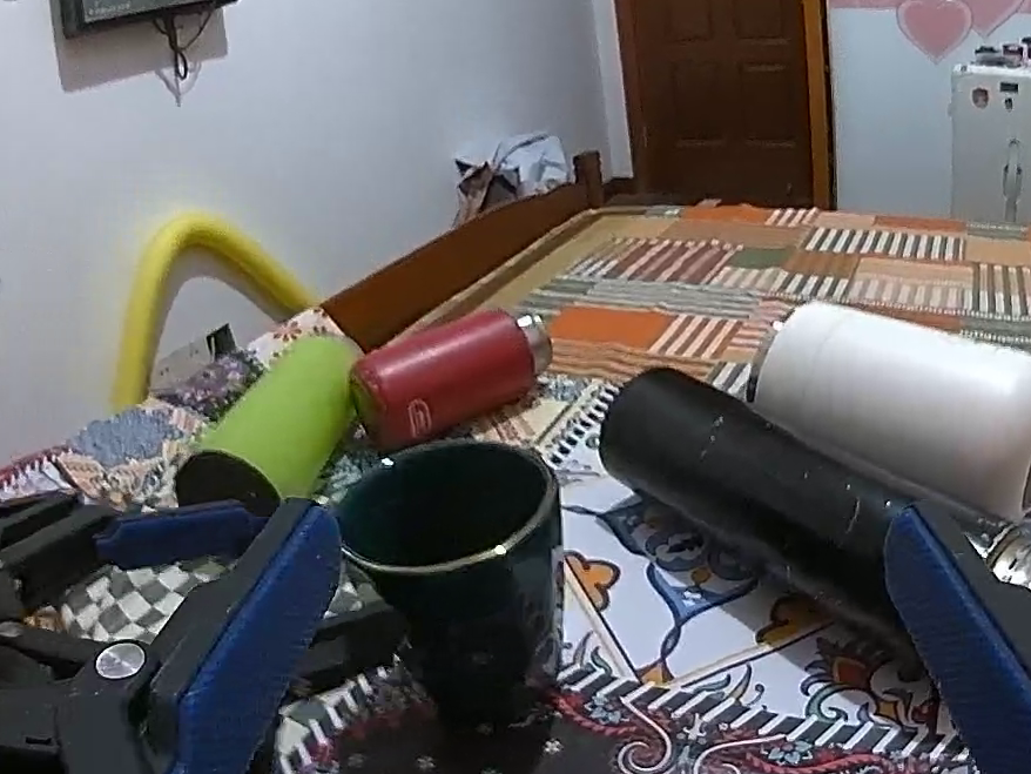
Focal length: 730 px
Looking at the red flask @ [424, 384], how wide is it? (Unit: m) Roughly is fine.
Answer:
I'd estimate 0.06 m.
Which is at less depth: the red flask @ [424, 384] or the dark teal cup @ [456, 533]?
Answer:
The dark teal cup, it seems.
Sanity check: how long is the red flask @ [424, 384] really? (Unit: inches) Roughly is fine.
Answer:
I'd put the red flask @ [424, 384] at 5 in.
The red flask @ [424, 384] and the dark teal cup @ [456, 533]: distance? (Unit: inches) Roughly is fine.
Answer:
That's roughly 7 in.
